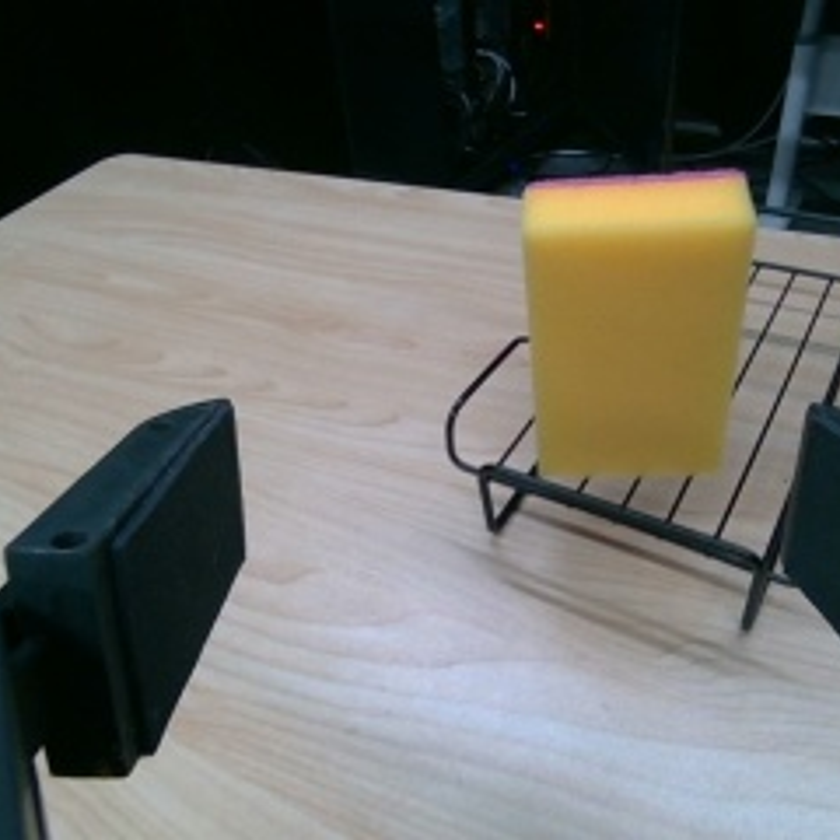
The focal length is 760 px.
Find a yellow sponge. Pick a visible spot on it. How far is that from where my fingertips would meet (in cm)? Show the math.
Where the fingertips would meet: pixel (510, 464), depth ≈ 11.2 cm
Yellow sponge: pixel (638, 243), depth ≈ 22.8 cm
Ahead = object depth - fingertip depth = 22.8 - 11.2 = 11.6 cm
Right of the fingertips ≈ 4.8 cm
Down from the fingertips ≈ -5.9 cm
Distance = √(ahead² + right² + down²) = √(11.6² + 4.8² + (-5.9)²) = 13.9 cm
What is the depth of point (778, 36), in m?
1.835
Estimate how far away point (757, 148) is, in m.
1.958
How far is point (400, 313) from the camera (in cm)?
46.1
